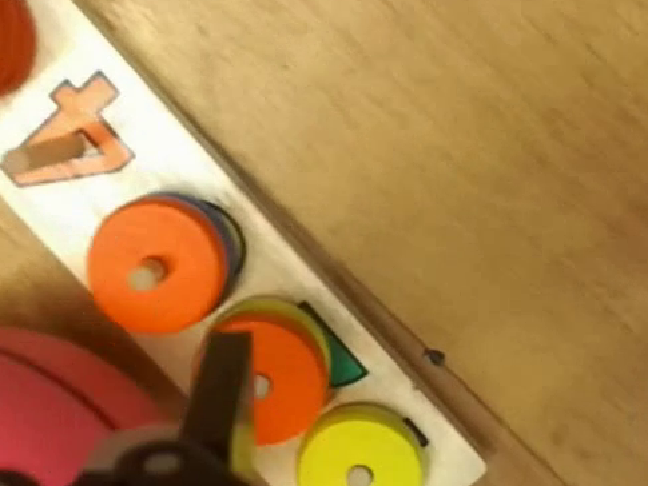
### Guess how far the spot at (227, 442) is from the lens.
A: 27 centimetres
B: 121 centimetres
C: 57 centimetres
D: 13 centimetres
D

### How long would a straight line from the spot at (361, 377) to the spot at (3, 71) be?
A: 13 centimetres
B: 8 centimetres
A

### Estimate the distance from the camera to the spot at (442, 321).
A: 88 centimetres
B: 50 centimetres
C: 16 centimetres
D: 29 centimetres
D

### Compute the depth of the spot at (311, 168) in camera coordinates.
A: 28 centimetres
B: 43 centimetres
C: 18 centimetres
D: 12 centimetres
A

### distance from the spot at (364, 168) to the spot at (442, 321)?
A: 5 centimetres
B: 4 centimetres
A

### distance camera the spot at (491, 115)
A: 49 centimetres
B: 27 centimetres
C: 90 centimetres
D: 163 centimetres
B

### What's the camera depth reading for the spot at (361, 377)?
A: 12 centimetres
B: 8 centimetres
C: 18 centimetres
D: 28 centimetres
D

